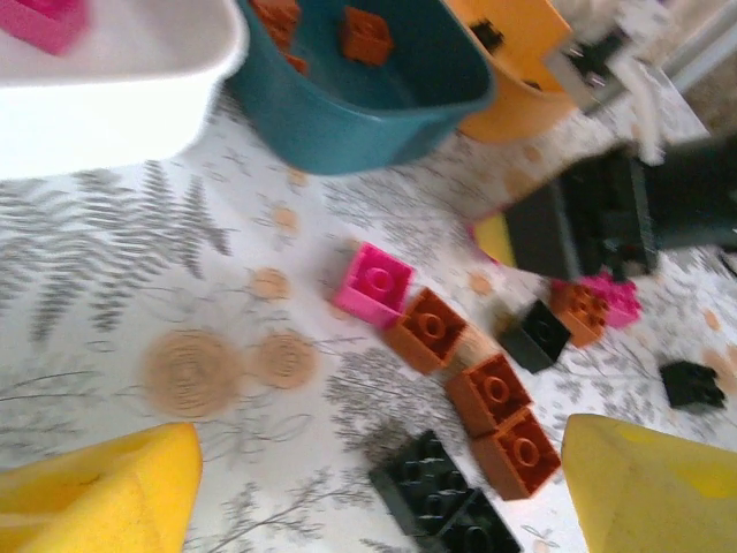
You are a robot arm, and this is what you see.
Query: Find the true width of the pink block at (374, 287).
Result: 32 mm
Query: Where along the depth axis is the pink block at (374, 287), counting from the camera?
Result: 226 mm
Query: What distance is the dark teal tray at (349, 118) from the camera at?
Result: 218 mm
